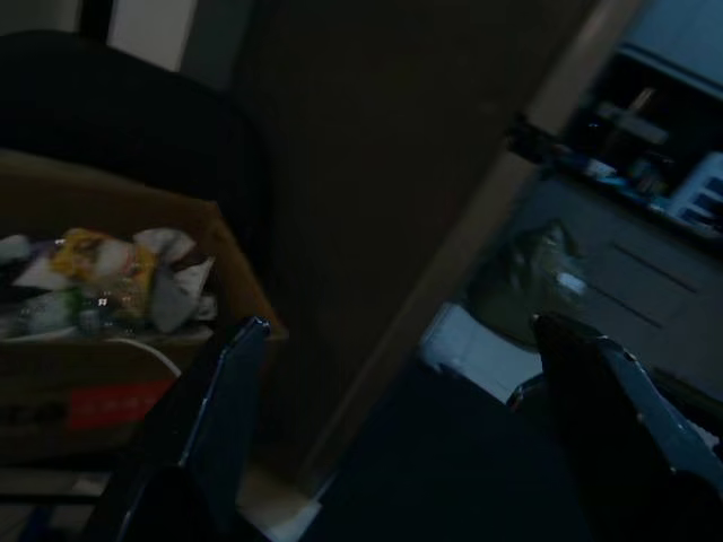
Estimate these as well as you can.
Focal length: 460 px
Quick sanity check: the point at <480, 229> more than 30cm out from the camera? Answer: Yes.
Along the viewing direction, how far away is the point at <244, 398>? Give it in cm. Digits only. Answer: 9.0
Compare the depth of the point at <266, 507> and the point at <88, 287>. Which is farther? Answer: point at <266, 507>
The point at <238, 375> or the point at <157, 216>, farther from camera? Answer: point at <157, 216>
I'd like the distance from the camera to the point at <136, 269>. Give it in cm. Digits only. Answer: 50.6
